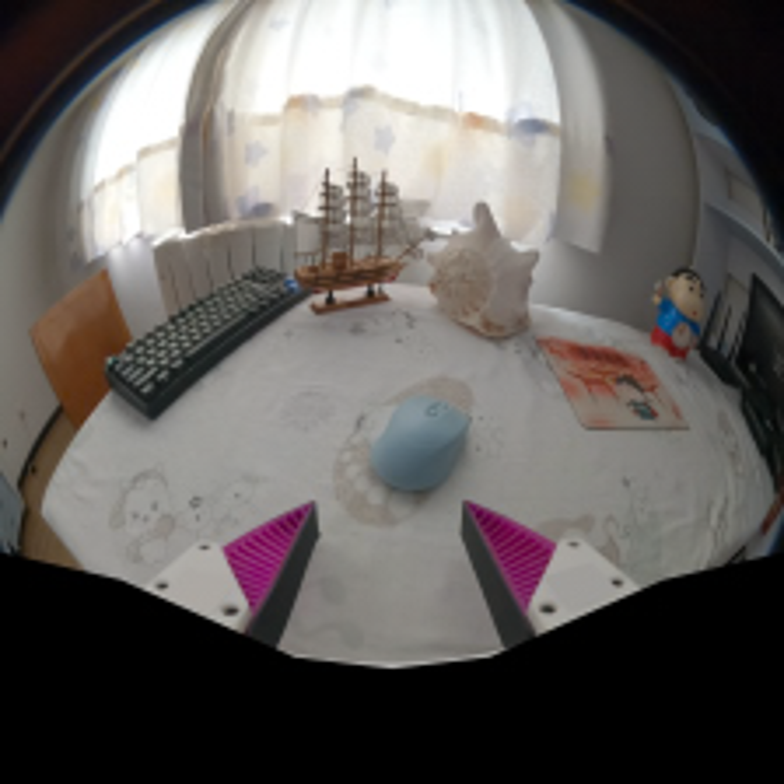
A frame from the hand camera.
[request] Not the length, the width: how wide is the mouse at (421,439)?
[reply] 2.4 in
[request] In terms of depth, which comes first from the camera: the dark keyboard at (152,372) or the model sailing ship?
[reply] the dark keyboard
